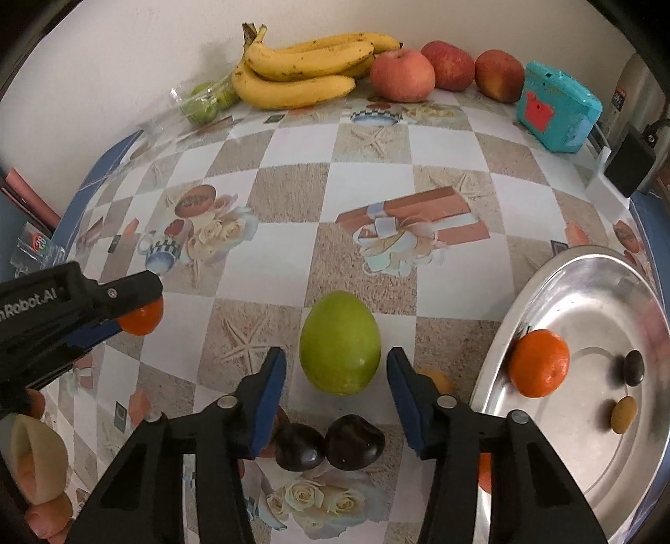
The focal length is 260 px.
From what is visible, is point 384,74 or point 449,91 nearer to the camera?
point 384,74

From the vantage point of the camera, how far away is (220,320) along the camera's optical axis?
0.528ft

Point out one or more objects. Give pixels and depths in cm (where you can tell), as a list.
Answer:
- silver bowl [494, 368]: 9.3 cm
- teal box [557, 105]
- small brown fruit [624, 414]
- green mango-like fruit [340, 343]: 10.9 cm
- dark plum [635, 367]

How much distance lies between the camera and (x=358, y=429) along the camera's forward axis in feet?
0.347

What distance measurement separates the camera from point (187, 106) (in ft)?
0.805

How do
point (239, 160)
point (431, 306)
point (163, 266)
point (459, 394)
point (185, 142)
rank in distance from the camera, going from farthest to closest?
point (185, 142), point (239, 160), point (163, 266), point (431, 306), point (459, 394)

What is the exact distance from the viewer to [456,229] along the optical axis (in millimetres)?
156

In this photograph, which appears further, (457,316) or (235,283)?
(235,283)

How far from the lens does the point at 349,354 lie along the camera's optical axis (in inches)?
4.22

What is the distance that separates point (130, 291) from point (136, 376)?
0.341 feet

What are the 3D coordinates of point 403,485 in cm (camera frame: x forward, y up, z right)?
(10.5, -10.7, 3.7)

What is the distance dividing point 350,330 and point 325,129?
0.203m

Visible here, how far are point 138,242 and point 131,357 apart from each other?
12.5 cm

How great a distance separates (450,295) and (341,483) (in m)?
0.125

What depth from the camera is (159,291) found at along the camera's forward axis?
0.405 feet

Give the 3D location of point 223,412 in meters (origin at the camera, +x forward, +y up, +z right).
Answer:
(0.070, -0.040, -0.035)

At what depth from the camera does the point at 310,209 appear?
0.182 metres

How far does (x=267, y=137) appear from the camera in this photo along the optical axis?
22.8 cm
